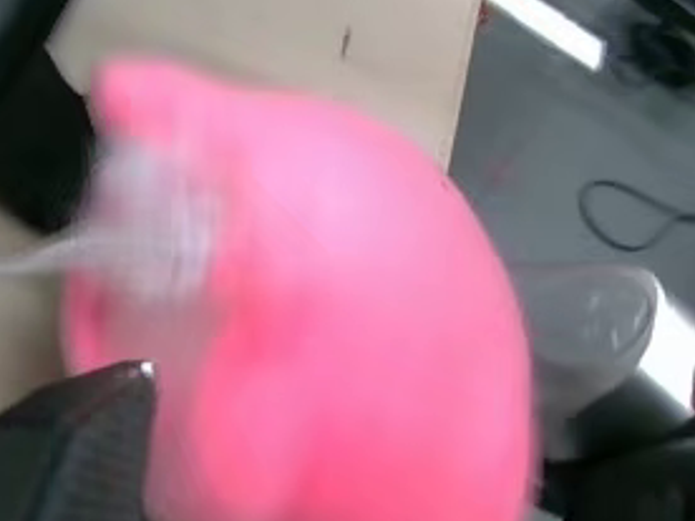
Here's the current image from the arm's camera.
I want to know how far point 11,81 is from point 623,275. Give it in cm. 29.7 cm
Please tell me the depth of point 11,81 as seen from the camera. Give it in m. 0.171 m
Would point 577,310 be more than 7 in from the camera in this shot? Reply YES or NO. YES
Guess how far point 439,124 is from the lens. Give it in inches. 8.8 in
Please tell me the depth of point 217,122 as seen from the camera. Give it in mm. 126 mm
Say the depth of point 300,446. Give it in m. 0.123 m
